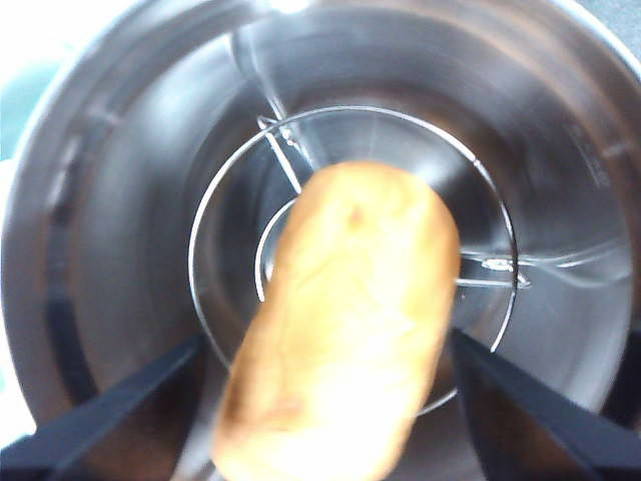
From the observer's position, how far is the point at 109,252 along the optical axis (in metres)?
0.13

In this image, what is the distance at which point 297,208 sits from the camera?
0.362ft

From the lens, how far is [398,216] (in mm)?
103

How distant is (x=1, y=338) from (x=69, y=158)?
0.146 ft

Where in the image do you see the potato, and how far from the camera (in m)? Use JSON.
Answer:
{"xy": [346, 320], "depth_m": 0.103}

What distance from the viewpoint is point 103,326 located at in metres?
0.13

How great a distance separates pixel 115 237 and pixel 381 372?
0.08 meters

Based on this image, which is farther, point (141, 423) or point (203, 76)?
point (203, 76)

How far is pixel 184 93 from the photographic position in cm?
12.5

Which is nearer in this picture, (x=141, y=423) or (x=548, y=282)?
(x=141, y=423)

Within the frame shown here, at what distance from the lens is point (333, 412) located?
10.5 cm

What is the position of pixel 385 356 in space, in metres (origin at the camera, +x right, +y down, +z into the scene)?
(0.013, 0.027, 0.103)

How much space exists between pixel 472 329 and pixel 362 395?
0.295ft

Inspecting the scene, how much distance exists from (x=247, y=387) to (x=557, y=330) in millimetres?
99

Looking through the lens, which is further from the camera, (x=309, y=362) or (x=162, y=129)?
(x=162, y=129)

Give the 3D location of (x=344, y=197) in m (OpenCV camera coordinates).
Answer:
(0.004, -0.010, 0.104)

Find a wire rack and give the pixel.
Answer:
(480,266)

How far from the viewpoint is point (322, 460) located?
107mm

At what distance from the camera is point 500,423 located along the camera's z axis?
0.09 m
